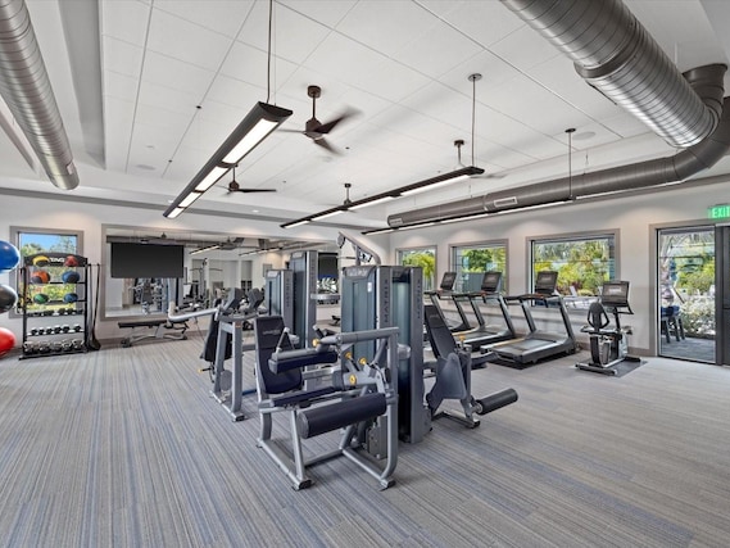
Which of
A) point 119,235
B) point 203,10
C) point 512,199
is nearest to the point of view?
point 203,10

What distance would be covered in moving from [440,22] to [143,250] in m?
9.14

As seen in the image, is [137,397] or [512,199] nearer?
[137,397]

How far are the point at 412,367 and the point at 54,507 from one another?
98.2 inches

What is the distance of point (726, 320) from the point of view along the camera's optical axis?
5.52m

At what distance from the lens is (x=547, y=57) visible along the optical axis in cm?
312

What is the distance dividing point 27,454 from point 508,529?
3491 mm

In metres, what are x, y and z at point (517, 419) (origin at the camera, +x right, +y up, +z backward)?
(1.49, -1.41, -3.59)

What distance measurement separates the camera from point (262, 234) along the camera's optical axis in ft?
31.2

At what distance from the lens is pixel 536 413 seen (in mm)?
3727

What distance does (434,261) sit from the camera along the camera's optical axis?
10412 mm

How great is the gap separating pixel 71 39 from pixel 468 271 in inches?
334

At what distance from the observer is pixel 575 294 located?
25.0 feet

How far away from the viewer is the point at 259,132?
2918mm

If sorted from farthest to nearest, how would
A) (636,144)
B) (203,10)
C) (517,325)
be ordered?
(517,325)
(636,144)
(203,10)

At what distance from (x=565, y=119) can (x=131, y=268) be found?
966cm

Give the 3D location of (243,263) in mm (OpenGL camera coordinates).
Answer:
(-5924, 501, -18007)

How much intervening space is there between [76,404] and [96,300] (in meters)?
4.17

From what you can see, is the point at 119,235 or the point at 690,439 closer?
the point at 690,439

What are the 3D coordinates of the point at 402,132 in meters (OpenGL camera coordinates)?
(0.49, 1.85, -4.83)

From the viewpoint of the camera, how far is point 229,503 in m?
2.26

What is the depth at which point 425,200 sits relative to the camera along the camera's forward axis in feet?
29.6

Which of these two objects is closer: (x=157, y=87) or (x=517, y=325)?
(x=157, y=87)
